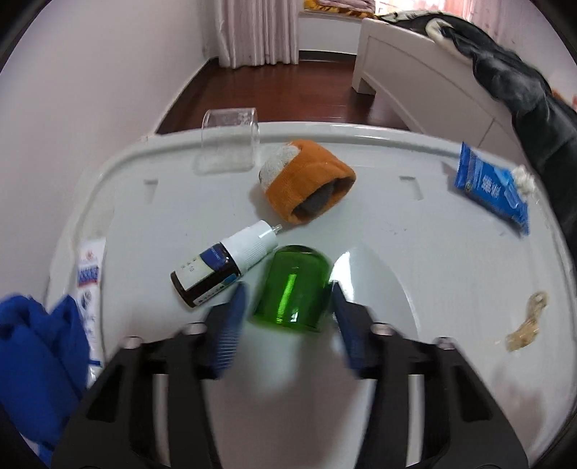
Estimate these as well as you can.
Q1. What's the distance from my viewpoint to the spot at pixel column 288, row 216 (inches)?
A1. Approximately 5.1 inches.

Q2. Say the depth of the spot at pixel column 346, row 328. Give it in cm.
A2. Approximately 8.4 centimetres.

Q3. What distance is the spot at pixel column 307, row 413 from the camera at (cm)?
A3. Approximately 8.9 centimetres.

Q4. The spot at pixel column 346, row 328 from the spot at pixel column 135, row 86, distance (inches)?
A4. Approximately 33.7 inches.

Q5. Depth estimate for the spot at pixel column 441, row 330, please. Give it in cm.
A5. Approximately 10.9 centimetres.

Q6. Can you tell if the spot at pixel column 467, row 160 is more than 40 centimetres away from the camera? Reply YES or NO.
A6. NO.

